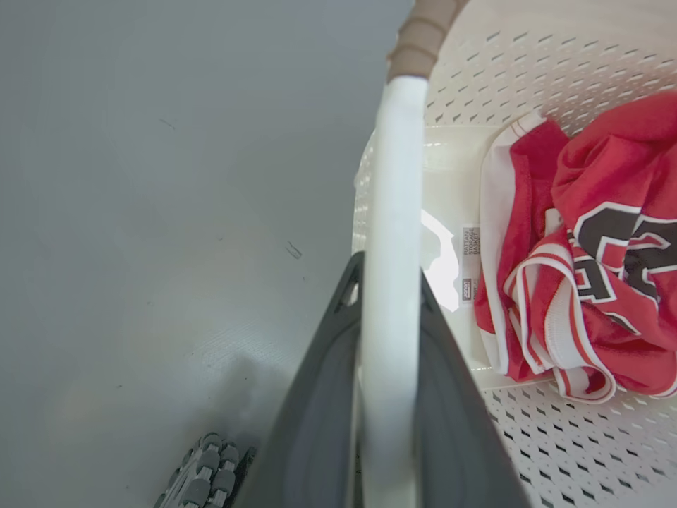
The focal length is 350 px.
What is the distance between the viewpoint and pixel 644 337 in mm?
158

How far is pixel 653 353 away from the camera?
0.612 ft

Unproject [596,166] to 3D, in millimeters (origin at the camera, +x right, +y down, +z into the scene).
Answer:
(117, -40, 144)

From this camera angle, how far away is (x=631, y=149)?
0.452ft

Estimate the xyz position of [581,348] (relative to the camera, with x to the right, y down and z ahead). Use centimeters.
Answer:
(13.4, 5.3, 17.9)

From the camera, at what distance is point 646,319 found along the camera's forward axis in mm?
149

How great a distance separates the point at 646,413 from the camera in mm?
204

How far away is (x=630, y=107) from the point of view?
0.454 ft

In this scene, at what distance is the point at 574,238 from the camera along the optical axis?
16.6cm

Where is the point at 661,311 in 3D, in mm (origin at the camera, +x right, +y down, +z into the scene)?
(163, 30, 157)

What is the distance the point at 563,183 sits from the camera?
0.548 ft

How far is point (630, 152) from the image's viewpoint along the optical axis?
0.452ft

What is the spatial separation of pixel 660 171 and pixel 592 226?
3.5 centimetres

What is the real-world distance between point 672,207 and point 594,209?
0.098 ft
